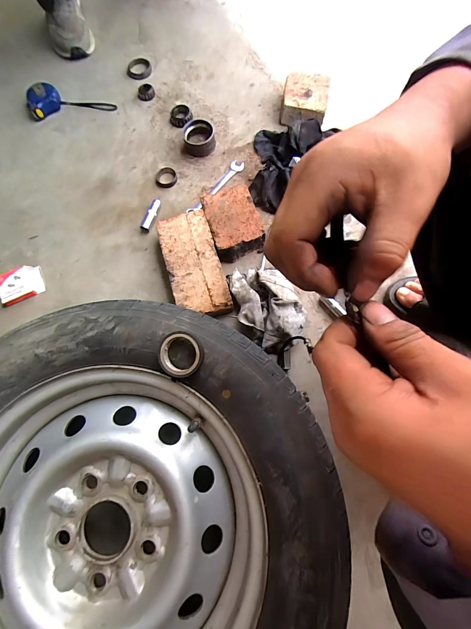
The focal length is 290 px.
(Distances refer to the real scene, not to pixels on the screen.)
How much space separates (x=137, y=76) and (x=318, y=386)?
36.30 inches

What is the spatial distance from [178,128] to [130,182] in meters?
0.186

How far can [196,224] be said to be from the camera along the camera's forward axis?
0.605m

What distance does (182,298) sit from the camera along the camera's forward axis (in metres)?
0.569

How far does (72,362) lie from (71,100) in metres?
0.803

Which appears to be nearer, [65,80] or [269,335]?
[269,335]

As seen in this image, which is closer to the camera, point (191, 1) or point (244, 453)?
point (244, 453)

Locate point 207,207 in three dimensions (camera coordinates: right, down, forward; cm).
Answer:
(-6.0, -22.9, 61.9)

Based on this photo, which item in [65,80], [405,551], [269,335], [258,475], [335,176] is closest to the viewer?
[335,176]

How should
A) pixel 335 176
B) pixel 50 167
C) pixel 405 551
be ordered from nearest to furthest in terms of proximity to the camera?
pixel 335 176
pixel 405 551
pixel 50 167

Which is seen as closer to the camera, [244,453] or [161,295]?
[244,453]

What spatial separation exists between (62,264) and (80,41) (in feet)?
2.272

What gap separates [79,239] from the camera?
0.656 m

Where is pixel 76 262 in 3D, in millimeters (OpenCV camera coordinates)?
(-357, -117, 646)

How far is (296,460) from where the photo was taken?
1.147 ft

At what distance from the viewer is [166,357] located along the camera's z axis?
37.8cm

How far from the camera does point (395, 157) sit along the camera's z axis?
0.486 ft

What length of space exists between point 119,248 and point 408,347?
639 millimetres

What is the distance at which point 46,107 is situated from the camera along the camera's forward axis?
2.493 feet

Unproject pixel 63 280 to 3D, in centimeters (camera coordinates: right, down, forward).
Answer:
(-38.4, -7.7, 64.1)

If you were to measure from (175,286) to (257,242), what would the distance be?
0.631 ft

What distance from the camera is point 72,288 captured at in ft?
2.058

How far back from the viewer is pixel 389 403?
5.18 inches
